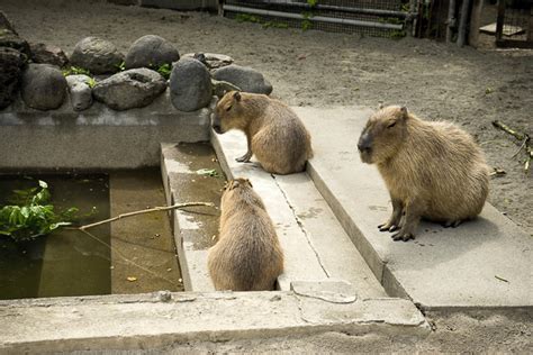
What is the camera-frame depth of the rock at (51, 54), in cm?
731.2
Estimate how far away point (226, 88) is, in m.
7.12
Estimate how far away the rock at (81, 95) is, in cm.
673.8
